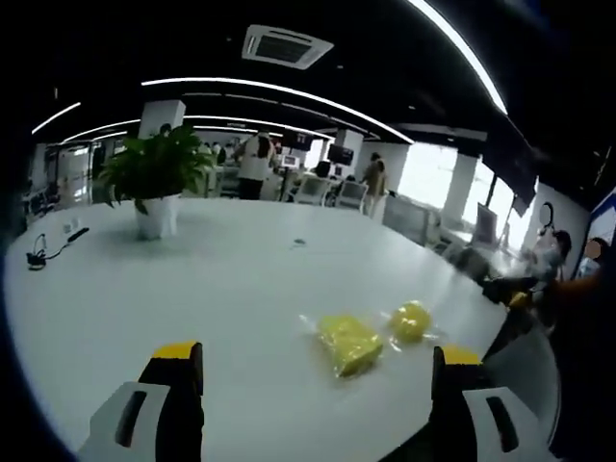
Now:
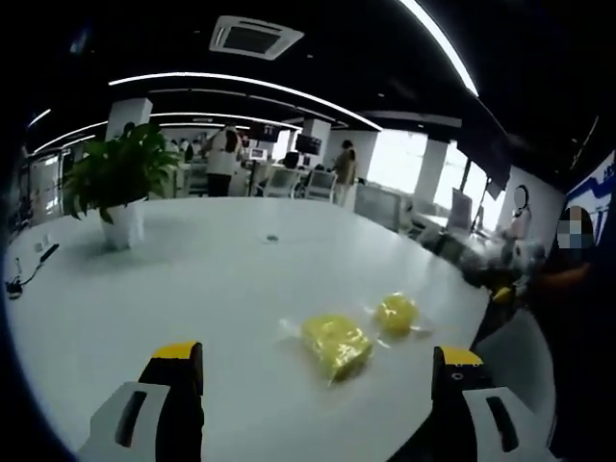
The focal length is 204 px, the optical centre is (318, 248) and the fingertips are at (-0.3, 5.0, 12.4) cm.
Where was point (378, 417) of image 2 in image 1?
[381, 417]
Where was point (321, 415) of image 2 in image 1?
[325, 408]
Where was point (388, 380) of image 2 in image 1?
[395, 383]
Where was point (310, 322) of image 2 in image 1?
[325, 320]
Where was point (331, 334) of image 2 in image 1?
[344, 332]
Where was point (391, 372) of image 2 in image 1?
[399, 373]
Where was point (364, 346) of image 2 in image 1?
[374, 345]
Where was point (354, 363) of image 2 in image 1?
[363, 361]
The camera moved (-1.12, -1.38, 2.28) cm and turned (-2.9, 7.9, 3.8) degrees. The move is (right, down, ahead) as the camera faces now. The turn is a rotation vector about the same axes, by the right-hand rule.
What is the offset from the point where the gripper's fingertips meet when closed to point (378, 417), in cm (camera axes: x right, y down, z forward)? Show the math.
In image 1: (381, 417)
Lens distortion: too large to triangulate
Estimated depth ≈ 18.5 cm
Right of the camera ≈ 7.7 cm
Down from the camera ≈ 21.5 cm
Offset = (right, down, depth) - fingertips = (7.7, 21.5, 18.5) - (-0.3, 5.0, 12.4) = (8.0, 16.5, 6.1) cm
Between the fingers? no
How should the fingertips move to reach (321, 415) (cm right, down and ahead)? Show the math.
In image 1: (325, 408)
Lens distortion: too large to triangulate
Estimated depth ≈ 18.4 cm
Right of the camera ≈ 0.4 cm
Down from the camera ≈ 20.0 cm
Offset = (right, down, depth) - fingertips = (0.4, 20.0, 18.4) - (-0.3, 5.0, 12.4) = (0.7, 15.0, 6.0) cm
Between the fingers? no
